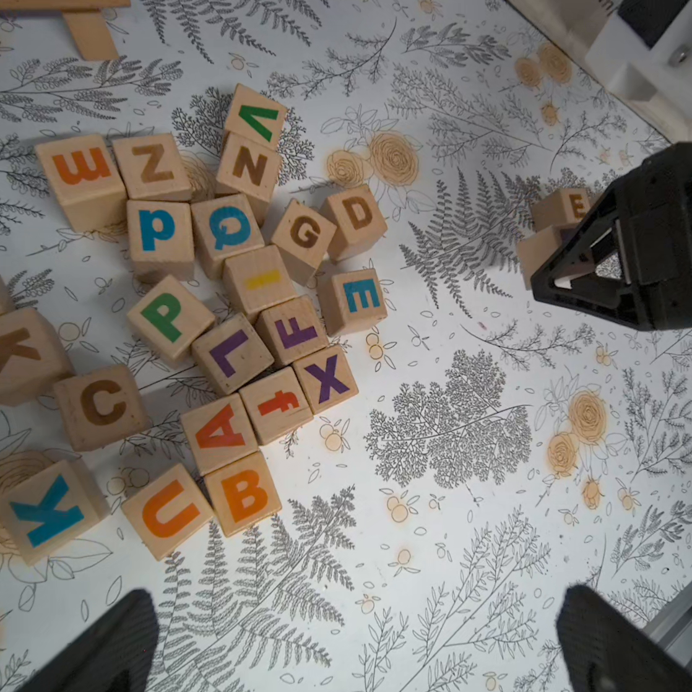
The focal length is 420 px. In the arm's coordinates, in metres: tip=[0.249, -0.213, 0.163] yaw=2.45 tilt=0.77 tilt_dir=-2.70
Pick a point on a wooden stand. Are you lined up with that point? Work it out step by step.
Wooden stand: pixel (89, 44)
Where the gripper would land if it went straight down: (250, 524)
Error right in the image ≈ -0.101 m
Error up in the image ≈ 0.243 m
Image right, in the arm's axes = (cos(yaw), sin(yaw)) = (cos(2.45), sin(2.45)) = (-0.770, 0.638)
Image up, in the arm's axes = (-sin(yaw), cos(yaw)) = (-0.638, -0.770)
Move = error right * image right + error up * image up = -0.101 * (-0.770, 0.638) + 0.243 * (-0.638, -0.770) = (-0.077, -0.252) m
Goal = tip + move = (0.249, -0.213) + (-0.077, -0.252) = (0.172, -0.465) m
Distance to move = sqrt((-0.077)^2 + (-0.252)^2) = 0.264 m
Lined up (within 0.02 m)? 0.264 >= 0.02, so no
